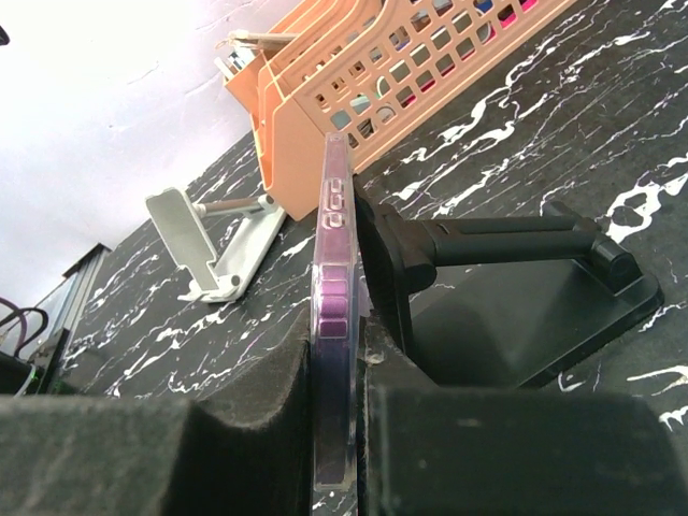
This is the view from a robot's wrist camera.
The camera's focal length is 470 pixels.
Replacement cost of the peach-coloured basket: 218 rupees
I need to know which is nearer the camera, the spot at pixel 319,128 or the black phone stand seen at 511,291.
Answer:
Of the black phone stand seen at 511,291 and the spot at pixel 319,128, the one nearer the lens is the black phone stand seen at 511,291.
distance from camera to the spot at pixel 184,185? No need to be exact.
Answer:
Measured from the camera, the spot at pixel 184,185 is 0.76 meters away.
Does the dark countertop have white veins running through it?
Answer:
Yes, it does
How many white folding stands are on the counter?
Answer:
Just one
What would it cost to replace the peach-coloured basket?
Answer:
Replacing it would cost 218 rupees.
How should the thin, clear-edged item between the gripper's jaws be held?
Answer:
Grip it gently but firmly by its sides so it doesn't slip or crack.
